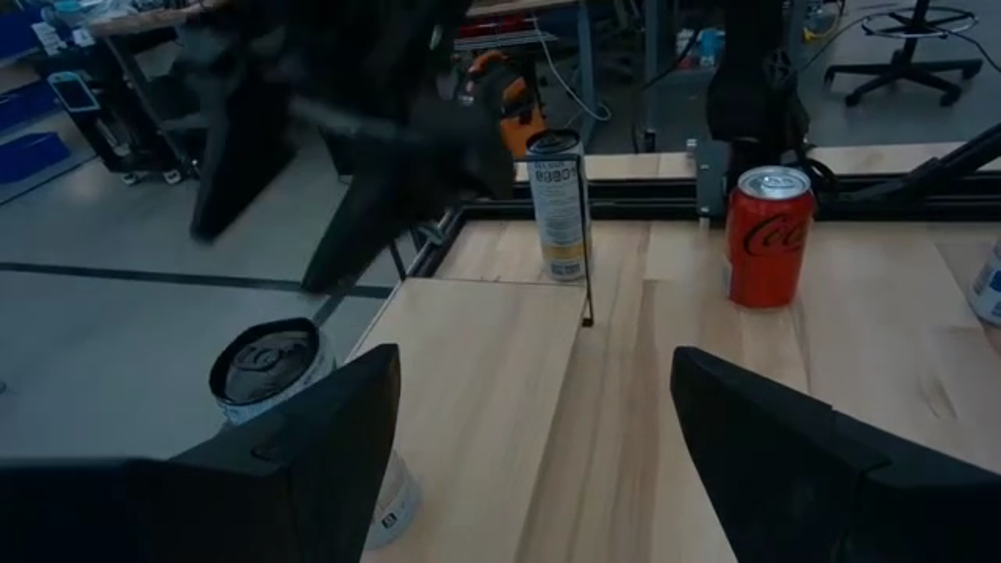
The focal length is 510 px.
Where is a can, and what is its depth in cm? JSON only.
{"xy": [773, 204], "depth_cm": 40.8}
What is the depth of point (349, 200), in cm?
21.5
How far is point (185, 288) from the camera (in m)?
2.49
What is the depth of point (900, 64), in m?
2.66
